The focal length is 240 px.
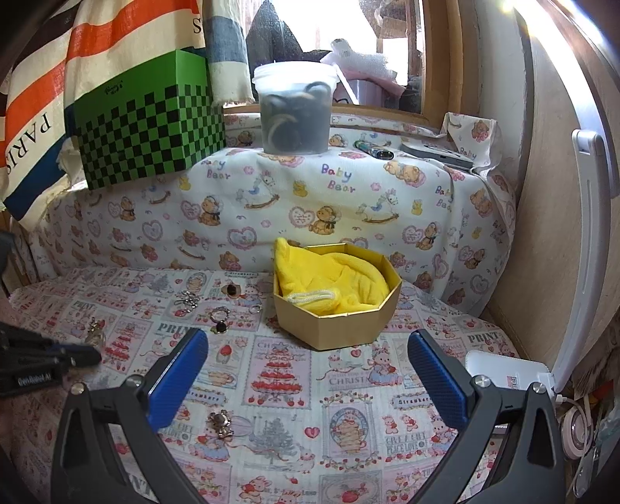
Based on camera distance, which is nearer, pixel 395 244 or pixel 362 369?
pixel 362 369

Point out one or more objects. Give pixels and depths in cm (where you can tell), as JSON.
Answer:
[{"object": "lidded plastic tub", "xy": [295, 113], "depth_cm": 20.8}, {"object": "green checked box", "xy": [151, 132], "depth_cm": 17.5}, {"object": "wood-framed window", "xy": [434, 58]}, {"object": "Baby Bear sheet", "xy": [310, 202], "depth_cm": 24.7}, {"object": "striped bag", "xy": [43, 97]}, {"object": "yellow-lined cardboard box", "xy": [341, 322], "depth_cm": 18.1}]

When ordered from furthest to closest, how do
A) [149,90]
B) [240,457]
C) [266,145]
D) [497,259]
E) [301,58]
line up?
[301,58] → [497,259] → [266,145] → [149,90] → [240,457]

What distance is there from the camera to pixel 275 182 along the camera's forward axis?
237mm

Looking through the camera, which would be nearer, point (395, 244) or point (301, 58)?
point (395, 244)

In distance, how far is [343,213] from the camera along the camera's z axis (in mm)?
252

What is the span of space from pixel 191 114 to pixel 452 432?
0.376 m

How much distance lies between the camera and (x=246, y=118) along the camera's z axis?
29.0 centimetres

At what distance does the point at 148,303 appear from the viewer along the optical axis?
0.239m

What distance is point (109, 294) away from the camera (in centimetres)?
23.8

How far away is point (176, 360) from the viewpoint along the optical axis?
0.253 ft

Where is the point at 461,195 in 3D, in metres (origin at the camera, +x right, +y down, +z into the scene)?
(0.173, -0.075, 0.221)

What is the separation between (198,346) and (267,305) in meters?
0.156

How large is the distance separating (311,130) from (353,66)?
0.232 m

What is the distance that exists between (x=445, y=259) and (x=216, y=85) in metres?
0.343

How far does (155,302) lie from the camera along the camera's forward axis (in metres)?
0.242

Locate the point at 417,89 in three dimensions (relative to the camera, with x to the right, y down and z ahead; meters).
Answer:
(0.200, -0.314, 0.316)

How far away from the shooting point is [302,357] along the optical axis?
7.66 inches
